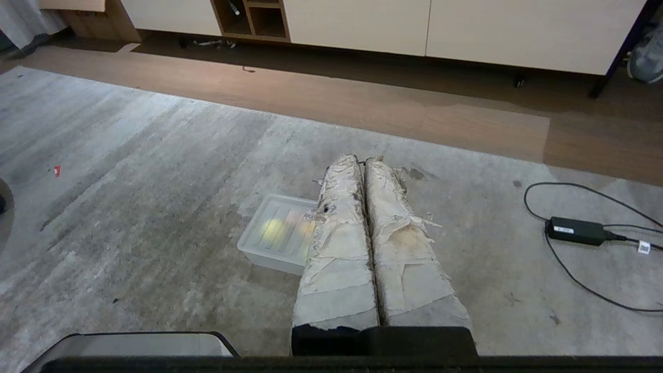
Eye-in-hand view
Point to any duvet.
Not visible.
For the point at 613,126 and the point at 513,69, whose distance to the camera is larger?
point at 513,69
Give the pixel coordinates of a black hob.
Not in frame.
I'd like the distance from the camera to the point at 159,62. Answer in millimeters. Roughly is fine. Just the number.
1680
